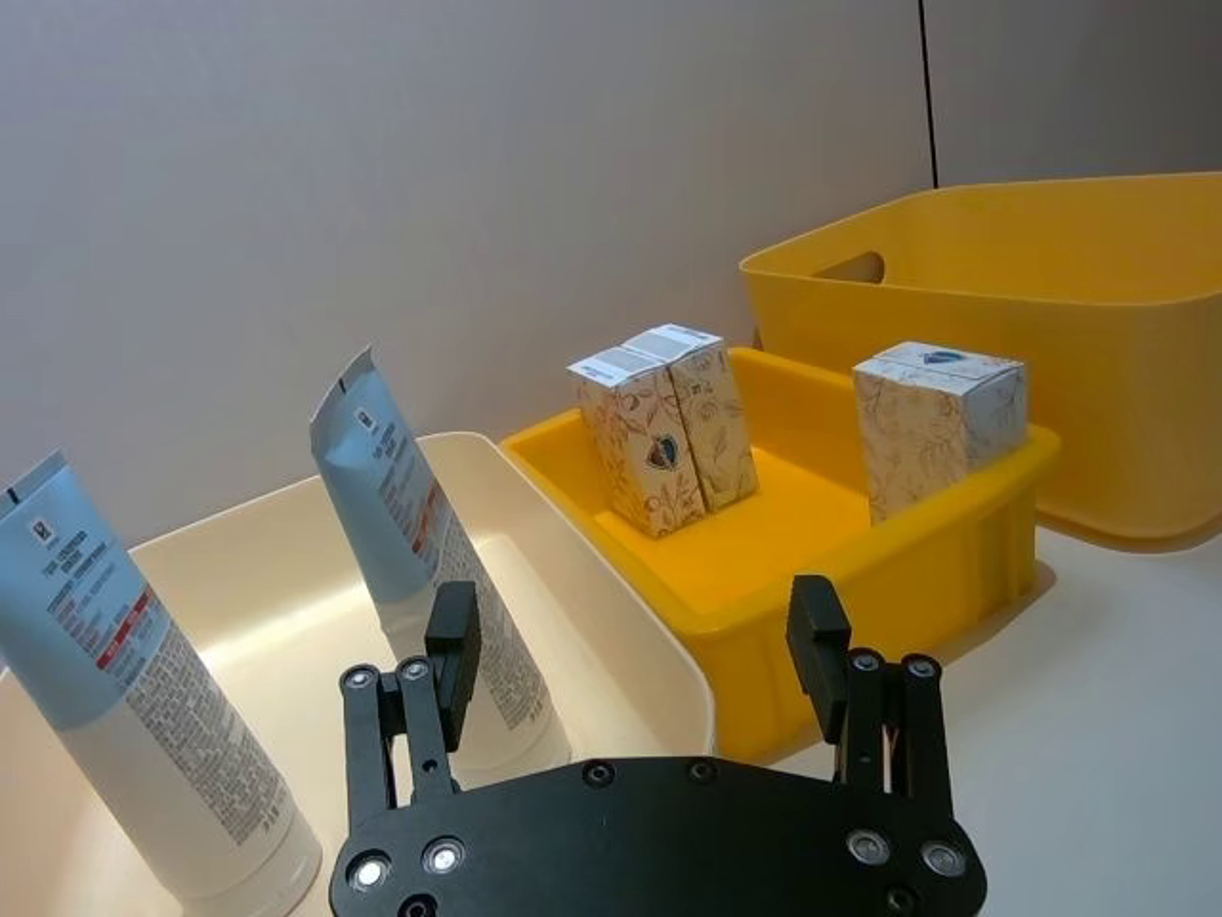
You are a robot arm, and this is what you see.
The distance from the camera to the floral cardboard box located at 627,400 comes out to 39.9cm.
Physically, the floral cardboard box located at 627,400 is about 11.0cm in length.
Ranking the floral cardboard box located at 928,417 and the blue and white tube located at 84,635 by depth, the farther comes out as the floral cardboard box.
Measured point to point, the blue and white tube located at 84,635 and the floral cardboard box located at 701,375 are 29.6cm apart.
